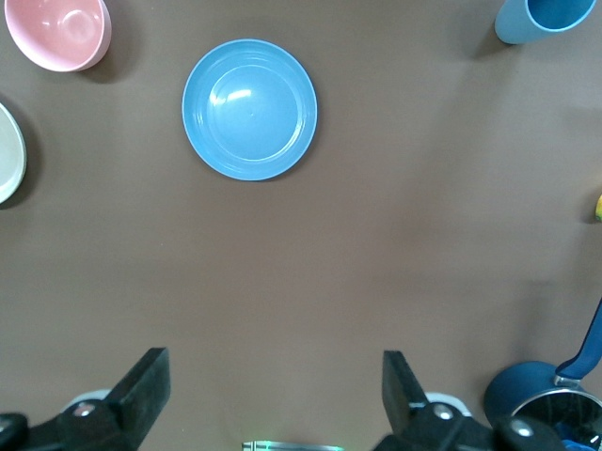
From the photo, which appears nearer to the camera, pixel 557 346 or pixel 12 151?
pixel 12 151

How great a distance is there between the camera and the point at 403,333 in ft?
2.034

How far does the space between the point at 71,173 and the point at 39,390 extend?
0.429 m

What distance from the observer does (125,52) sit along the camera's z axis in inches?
21.38

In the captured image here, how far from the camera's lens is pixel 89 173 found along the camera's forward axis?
586mm

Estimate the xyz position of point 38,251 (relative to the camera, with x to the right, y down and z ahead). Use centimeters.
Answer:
(-45.7, 4.2, 62.1)

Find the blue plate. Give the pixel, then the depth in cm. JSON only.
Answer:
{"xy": [249, 109], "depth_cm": 54.7}

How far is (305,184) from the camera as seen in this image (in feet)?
1.879

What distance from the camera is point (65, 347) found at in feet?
2.170

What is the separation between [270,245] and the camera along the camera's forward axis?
0.598m

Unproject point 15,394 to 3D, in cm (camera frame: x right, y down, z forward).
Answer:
(-55.0, 32.0, 69.0)

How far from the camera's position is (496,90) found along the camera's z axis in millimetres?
527

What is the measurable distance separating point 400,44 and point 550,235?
37.7cm

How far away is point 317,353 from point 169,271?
292mm

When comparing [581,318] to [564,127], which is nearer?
[564,127]

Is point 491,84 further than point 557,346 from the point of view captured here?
No

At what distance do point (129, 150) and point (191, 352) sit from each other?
36.3cm

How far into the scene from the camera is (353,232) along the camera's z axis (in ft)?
1.921
